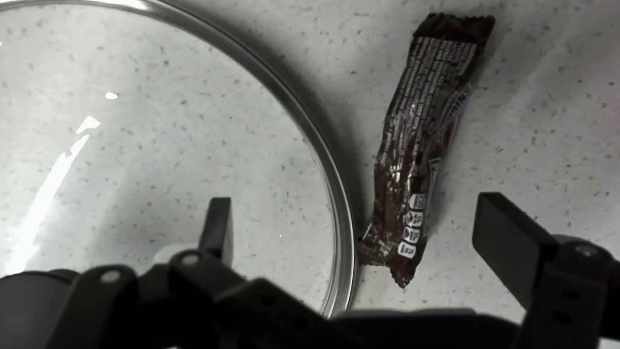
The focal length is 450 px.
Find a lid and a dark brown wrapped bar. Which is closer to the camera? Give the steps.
Lid: at (85, 68), depth ≈ 21.6 cm
Dark brown wrapped bar: at (422, 142), depth ≈ 19.3 cm
Comparison: 19.3 < 21.6
Closer to the camera: dark brown wrapped bar
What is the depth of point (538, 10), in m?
0.206
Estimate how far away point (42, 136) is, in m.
0.228
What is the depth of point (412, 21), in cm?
20.8
